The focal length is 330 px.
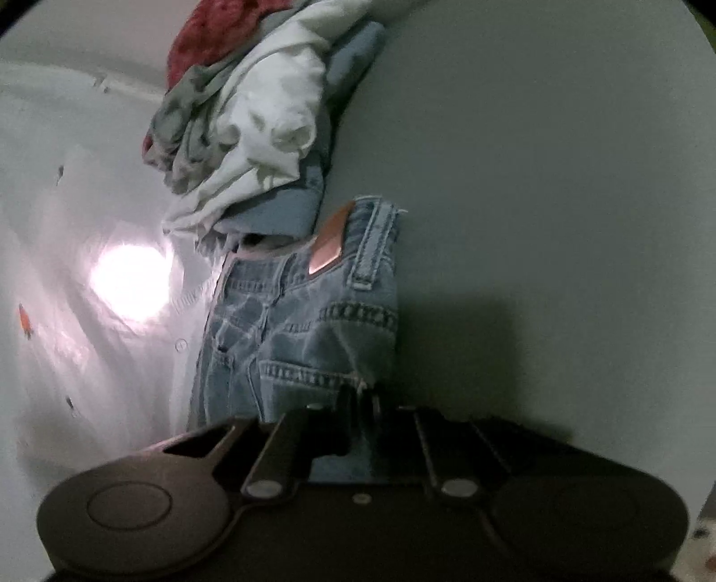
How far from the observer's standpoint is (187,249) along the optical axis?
24.44 inches

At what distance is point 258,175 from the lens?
252 mm

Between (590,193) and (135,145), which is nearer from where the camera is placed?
(590,193)

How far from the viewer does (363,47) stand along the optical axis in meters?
0.282

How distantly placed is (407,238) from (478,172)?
5.6cm

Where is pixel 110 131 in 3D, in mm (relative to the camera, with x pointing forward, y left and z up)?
(454, 521, 360)

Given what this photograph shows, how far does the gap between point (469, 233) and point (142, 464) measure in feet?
0.512

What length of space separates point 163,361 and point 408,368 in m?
0.644

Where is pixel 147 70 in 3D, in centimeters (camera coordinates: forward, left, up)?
(43.1, 44.2, 48.2)

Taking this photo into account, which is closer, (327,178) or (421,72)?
(421,72)

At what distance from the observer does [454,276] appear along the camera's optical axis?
0.155 m

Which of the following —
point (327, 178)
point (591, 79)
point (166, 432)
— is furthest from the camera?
point (166, 432)

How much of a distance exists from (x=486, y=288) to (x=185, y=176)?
31.0 cm

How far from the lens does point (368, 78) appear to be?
11.99 inches

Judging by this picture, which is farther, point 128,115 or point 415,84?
point 128,115

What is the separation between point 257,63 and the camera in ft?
0.675

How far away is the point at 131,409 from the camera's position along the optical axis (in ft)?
1.811

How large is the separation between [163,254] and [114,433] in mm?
407

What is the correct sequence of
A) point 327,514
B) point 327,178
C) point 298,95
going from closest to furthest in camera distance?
point 327,514 < point 298,95 < point 327,178

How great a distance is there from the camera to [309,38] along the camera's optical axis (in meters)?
0.211

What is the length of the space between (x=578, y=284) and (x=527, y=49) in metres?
0.153

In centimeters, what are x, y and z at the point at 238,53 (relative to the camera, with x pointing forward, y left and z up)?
(20.7, 10.9, 21.8)

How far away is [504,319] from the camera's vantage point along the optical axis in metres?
0.127
